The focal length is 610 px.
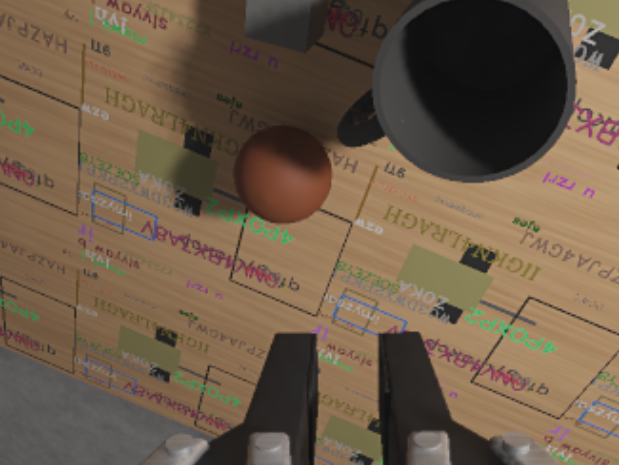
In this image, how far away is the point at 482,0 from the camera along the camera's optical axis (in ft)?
0.97

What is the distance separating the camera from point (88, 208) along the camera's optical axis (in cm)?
46.2

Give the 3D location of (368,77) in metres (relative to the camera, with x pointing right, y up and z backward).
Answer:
(0.033, 0.086, -0.339)

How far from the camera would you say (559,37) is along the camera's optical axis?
20.3 centimetres

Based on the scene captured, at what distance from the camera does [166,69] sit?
377 mm

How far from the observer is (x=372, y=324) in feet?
1.44

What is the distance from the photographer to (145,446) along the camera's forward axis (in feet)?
6.37

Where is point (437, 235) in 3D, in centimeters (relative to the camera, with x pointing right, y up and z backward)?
(8.1, -0.2, -38.0)

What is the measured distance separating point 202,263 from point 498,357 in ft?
0.73

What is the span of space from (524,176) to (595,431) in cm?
21.5

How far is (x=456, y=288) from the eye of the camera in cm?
39.8

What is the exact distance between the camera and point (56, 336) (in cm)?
56.3

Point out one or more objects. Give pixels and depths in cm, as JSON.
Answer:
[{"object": "block", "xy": [286, 4], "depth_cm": 29.8}, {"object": "ball", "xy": [282, 174], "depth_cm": 32.9}, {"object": "mug", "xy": [475, 67], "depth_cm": 31.3}]
